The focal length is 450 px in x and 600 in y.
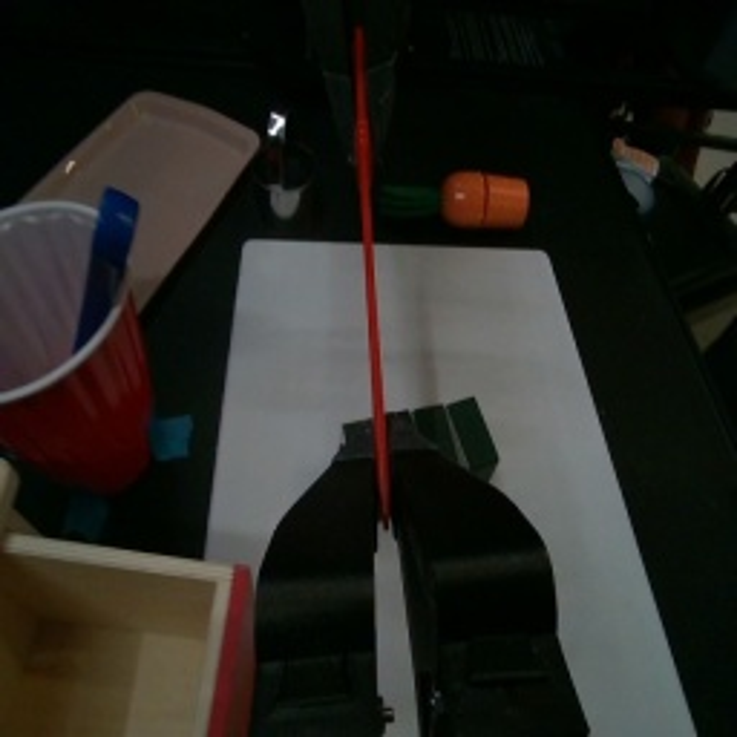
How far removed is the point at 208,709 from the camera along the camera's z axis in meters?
0.156

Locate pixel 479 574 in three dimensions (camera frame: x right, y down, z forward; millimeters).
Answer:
(18, 24, 73)

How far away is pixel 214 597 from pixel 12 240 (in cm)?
17.2

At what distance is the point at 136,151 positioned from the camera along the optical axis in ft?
1.282

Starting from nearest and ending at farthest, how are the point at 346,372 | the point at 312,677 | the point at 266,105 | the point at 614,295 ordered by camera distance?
1. the point at 312,677
2. the point at 346,372
3. the point at 614,295
4. the point at 266,105

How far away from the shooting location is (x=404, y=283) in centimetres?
33.9

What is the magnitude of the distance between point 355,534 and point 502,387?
24.0 cm

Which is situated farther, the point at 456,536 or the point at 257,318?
the point at 257,318

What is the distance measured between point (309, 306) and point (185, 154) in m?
0.178

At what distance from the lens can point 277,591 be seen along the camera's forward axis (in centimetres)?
7.2

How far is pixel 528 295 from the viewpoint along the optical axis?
1.123 feet

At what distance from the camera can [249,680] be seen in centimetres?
18.7

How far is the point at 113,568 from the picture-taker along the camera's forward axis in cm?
17.8

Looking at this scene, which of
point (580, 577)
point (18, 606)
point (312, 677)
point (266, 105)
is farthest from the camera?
point (266, 105)

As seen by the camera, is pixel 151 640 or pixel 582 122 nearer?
pixel 151 640

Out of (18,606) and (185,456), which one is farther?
(185,456)

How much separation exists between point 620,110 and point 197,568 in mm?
554

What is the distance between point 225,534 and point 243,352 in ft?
0.312

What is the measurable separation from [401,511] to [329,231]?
0.280 m

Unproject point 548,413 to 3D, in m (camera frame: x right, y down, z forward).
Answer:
(0.120, 0.018, 0.296)

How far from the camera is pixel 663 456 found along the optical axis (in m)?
0.288

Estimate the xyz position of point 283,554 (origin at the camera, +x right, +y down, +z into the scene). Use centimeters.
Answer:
(-1.5, 2.3, 7.8)

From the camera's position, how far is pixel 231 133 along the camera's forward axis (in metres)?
0.398
